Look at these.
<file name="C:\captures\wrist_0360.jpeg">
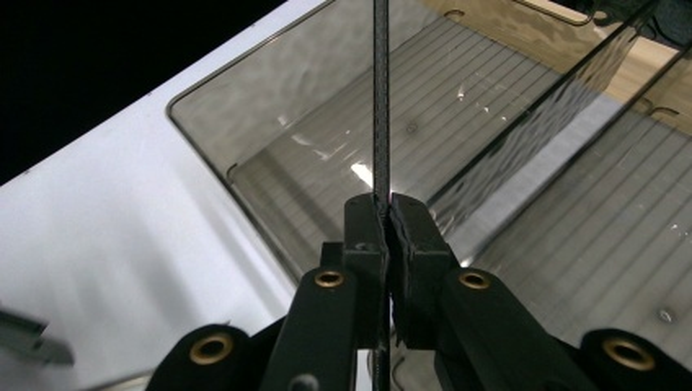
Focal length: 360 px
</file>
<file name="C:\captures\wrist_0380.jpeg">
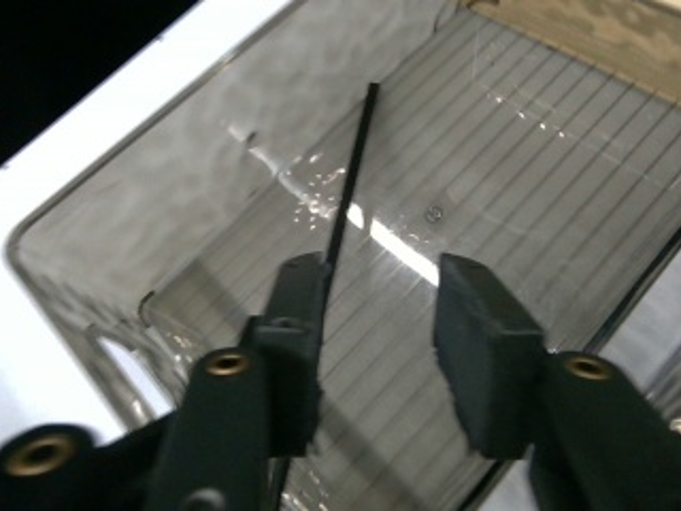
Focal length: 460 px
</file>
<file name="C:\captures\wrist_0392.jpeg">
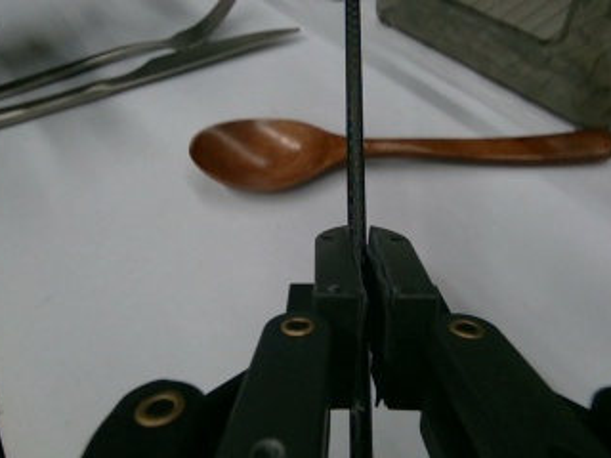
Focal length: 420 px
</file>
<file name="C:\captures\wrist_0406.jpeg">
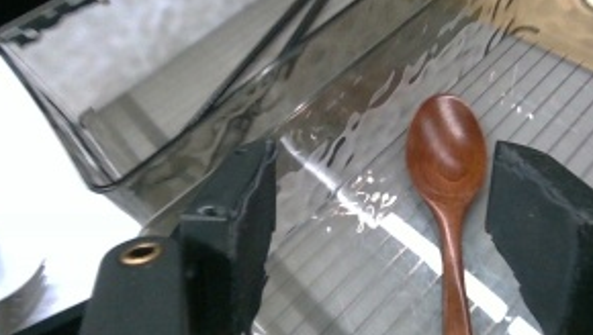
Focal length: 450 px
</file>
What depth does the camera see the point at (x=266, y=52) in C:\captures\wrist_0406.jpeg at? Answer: 31.7cm.
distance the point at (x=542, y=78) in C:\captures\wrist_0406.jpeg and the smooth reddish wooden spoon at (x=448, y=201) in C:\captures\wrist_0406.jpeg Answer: 10.9cm.
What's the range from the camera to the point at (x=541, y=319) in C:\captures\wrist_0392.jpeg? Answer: 14.1cm.
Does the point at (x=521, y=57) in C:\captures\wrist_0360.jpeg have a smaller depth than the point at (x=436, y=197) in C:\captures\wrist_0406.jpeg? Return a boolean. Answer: False
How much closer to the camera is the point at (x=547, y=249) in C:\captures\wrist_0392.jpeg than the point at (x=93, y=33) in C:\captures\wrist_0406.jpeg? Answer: 14.3cm.
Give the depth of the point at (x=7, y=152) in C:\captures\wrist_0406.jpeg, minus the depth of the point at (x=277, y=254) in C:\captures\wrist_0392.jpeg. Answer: 15.3cm.
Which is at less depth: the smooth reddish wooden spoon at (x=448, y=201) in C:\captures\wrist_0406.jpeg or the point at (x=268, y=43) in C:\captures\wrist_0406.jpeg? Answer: The smooth reddish wooden spoon at (x=448, y=201) in C:\captures\wrist_0406.jpeg.
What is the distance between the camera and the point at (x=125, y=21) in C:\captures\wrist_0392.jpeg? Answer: 30.3cm.
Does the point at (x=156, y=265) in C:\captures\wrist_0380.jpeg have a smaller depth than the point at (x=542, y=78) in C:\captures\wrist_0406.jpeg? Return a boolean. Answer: True
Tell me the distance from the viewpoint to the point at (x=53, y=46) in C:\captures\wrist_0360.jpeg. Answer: 39.1cm.
